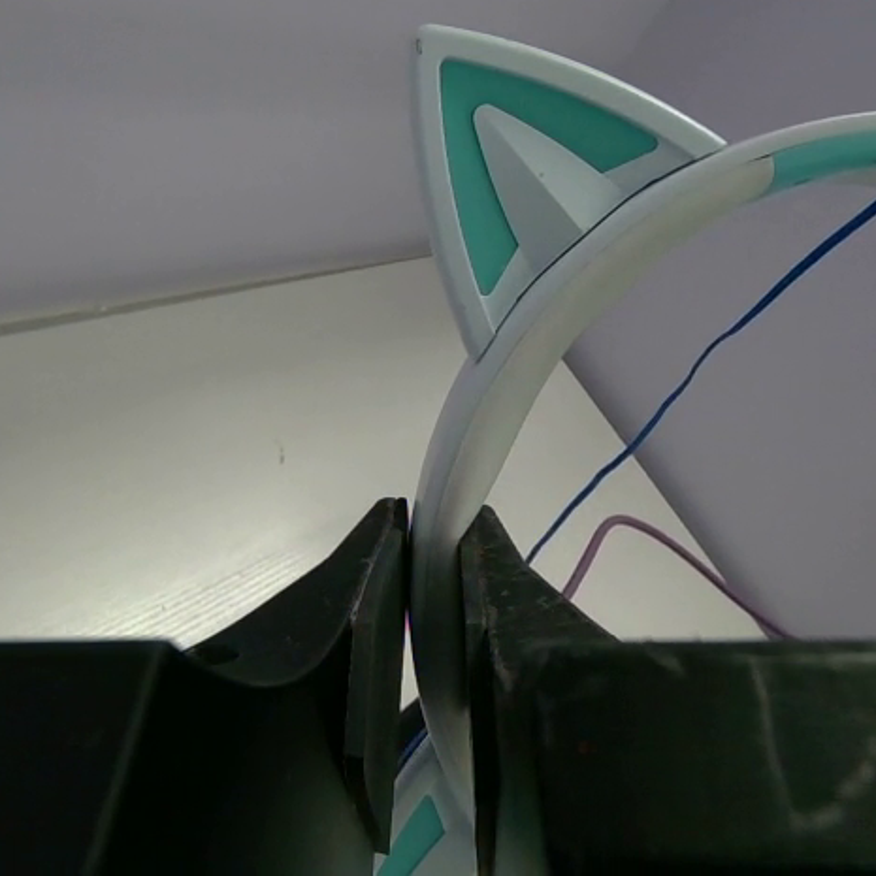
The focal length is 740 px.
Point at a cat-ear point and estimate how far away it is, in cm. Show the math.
Position in the image: (515, 151)
Edge pixels: (416, 39), (583, 233)
Span in the image = √((583 − 416)² + (233 − 39)²) = 256 px
Real span ≈ 4.0 cm
Distance from the camera = focal length × real span / span in the image = 740 × 4.0 / 256 = 11.6 cm
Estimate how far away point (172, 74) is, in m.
0.521
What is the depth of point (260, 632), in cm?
8.2
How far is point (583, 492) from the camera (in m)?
0.877
